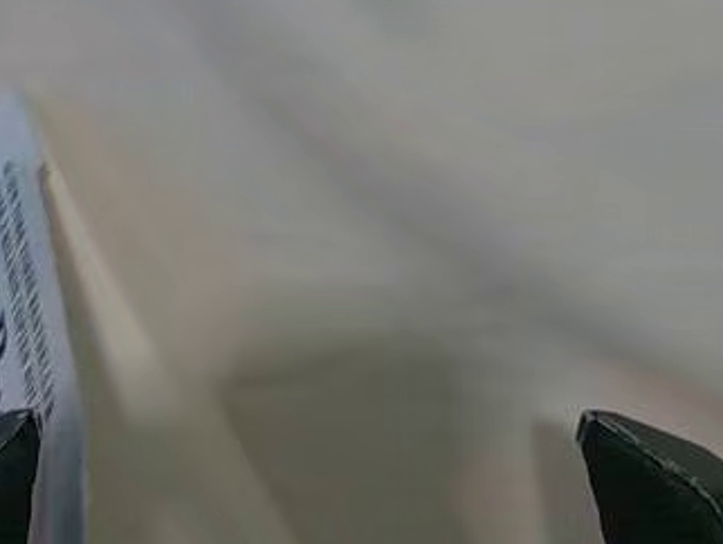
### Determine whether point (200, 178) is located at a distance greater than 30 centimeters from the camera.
no

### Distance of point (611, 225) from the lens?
14.8 centimeters

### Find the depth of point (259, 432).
14.5 centimeters

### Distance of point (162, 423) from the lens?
14.8 centimeters

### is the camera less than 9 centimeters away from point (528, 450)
no

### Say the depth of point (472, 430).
13.7 centimeters

